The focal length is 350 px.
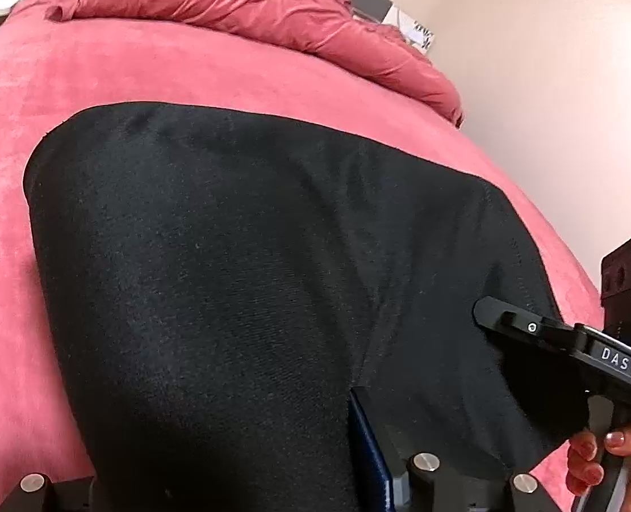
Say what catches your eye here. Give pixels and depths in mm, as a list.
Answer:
- whole pillow [262,0]: 812 mm
- pants [262,301]: 106 mm

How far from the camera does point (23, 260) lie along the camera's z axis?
0.574ft

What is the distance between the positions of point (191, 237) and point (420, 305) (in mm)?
104

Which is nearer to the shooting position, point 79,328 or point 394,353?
point 79,328

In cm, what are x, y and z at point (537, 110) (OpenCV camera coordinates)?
(133.5, -90.8, 166.1)

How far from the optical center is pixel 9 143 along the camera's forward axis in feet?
0.75

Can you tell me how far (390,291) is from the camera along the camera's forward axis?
0.15 metres

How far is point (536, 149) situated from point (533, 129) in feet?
0.41

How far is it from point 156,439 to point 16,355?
0.15 meters

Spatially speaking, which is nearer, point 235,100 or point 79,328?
point 79,328

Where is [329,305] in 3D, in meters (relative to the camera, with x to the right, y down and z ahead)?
(0.005, 0.017, 0.121)

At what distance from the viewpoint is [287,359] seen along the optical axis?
0.10 metres

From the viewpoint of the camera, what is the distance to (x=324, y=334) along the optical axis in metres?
0.11

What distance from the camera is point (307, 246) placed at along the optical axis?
0.13 meters

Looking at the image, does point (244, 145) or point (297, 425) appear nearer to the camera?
point (297, 425)

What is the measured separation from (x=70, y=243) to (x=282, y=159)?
97 millimetres

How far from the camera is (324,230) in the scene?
14.2cm

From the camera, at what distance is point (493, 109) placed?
1893mm
